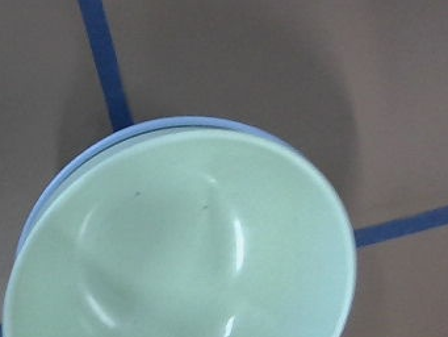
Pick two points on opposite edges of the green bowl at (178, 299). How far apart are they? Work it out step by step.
True size ≈ 13.4 cm
Opposite edges: (10, 278), (347, 311)
Size in pixels = √((347 − 10)² + (311 − 278)²) = 339 px
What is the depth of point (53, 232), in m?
0.262
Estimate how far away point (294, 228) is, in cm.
25.7
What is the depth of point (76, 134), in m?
0.282
